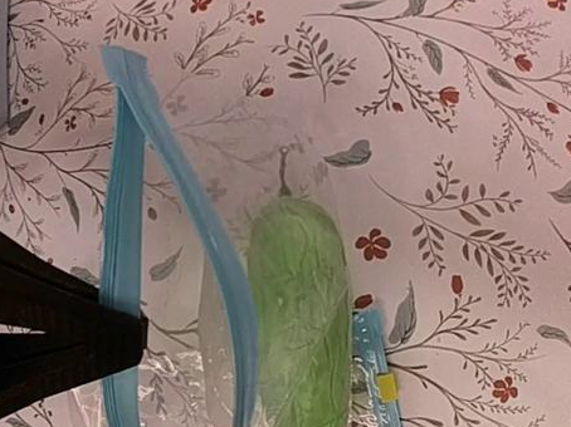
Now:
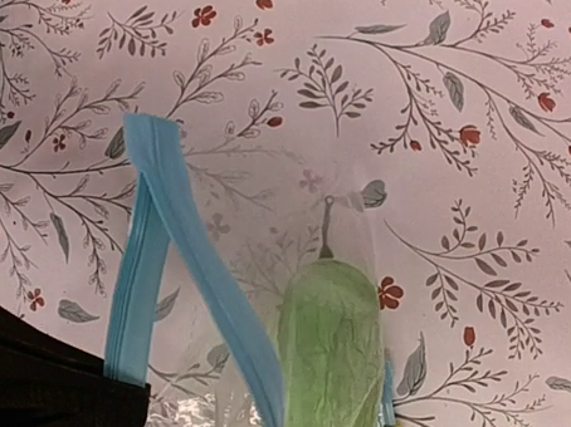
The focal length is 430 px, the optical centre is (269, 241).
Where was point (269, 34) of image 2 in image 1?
[261, 15]
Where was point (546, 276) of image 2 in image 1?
[531, 226]
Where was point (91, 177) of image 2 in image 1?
[100, 152]
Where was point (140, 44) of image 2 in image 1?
[143, 31]
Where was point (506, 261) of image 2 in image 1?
[490, 212]
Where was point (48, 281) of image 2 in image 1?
[60, 251]
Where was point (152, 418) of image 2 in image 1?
[156, 371]
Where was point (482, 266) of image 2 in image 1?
[466, 217]
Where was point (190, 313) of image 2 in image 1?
[190, 272]
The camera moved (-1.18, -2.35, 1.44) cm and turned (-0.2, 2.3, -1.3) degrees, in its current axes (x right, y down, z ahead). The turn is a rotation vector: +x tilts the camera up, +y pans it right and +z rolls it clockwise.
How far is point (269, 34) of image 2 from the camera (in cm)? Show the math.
Match in image 1: (261, 15)
Lens distortion: too large to triangulate
Depth by eye ≈ 23.1 cm
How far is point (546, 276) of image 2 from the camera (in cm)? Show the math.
Match in image 1: (531, 226)
Lens distortion: too large to triangulate
Depth by eye ≈ 18.6 cm
